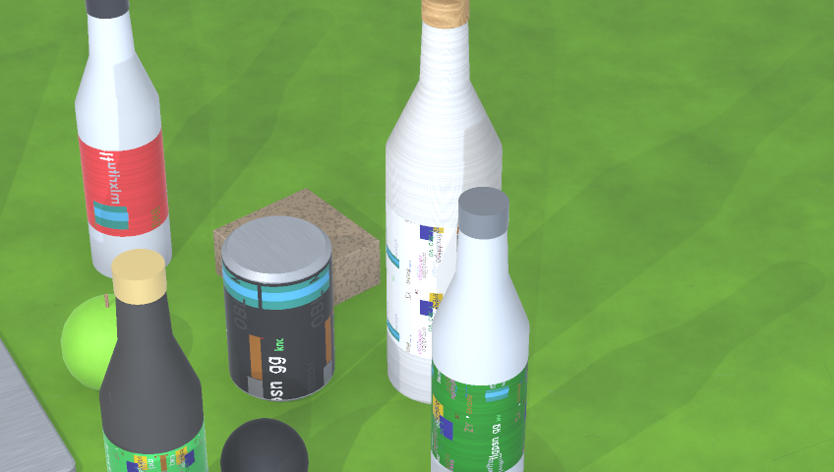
Input: Looking at this photo, is the can located at (278, 308) or the bottle located at (149, 379) farther from where the picture was taken? Tell me briefly.
Output: The can.
Input: Looking at this photo, what's the depth of the spot at pixel (691, 220)? Tell me briefly.
Output: Maybe 1.59 m.
Input: How far back from the lens is the spot at pixel (158, 437)? Tell me briefly.
Output: That's 1.20 m.
Input: distance from camera to the spot at pixel (301, 172)? Tell me briefly.
Output: Its depth is about 1.65 m.
Input: Tell me the depth offset from the spot at pixel (104, 364) to the spot at pixel (210, 100). Tell me briefly.
Output: Looks like 0.34 m.
